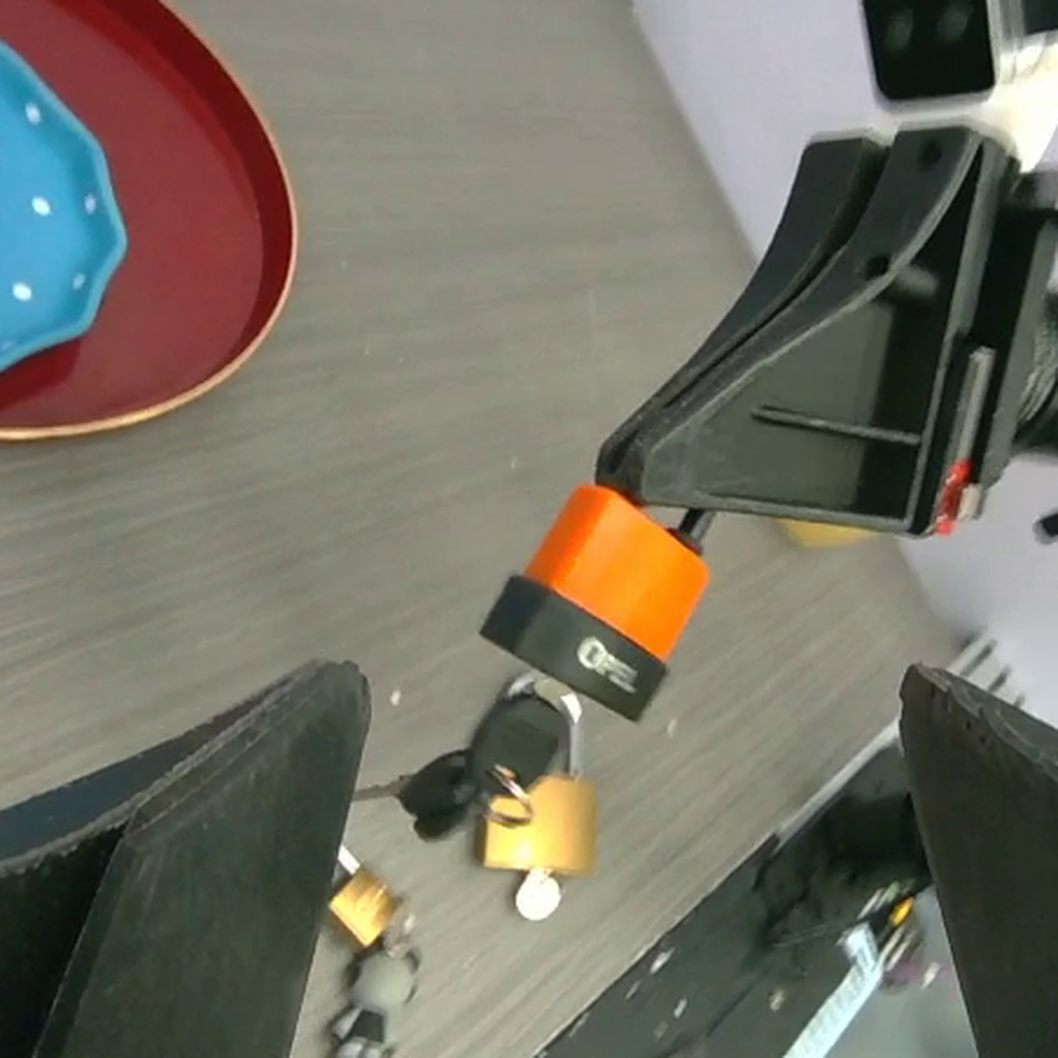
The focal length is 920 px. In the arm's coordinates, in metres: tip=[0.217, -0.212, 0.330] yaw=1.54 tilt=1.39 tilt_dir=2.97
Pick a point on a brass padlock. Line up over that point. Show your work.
Brass padlock: at (550, 841)
Going straight down, the gripper lands at: (157, 882)
Offset right in the image ≈ 0.179 m
Offset up in the image ≈ 0.034 m
Image right, in the arm's axes = (cos(yaw), sin(yaw)) = (cos(1.54), sin(1.54)) = (0.031, 1.000)
Image up, in the arm's axes = (-sin(yaw), cos(yaw)) = (-1.000, 0.031)
Move = offset right * image right + offset up * image up = 0.179 * (0.031, 1.000) + 0.034 * (-1.000, 0.031) = (-0.028, 0.180) m
Target = tip + move = (0.217, -0.212) + (-0.028, 0.180) = (0.189, -0.032) m
Distance to move = sqrt((-0.028)^2 + 0.180^2) = 0.182 m
Lined up already (within 0.02 m)? 0.182 >= 0.02, so no
